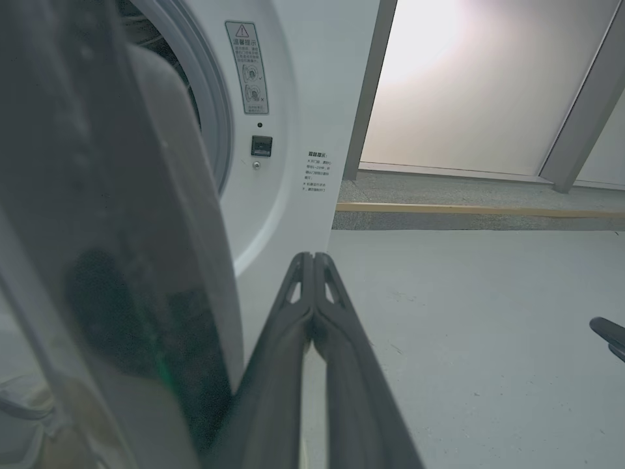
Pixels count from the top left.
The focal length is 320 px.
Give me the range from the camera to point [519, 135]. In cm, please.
143.2
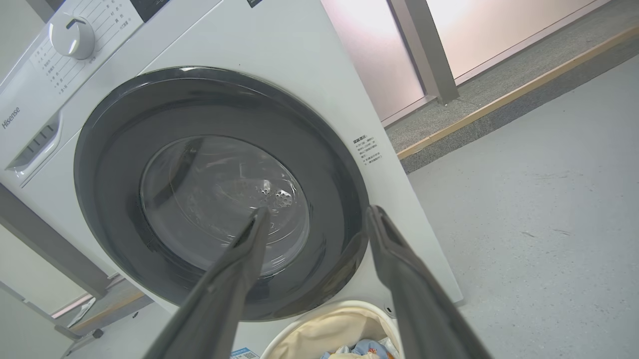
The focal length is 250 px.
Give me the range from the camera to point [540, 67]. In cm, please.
93.8
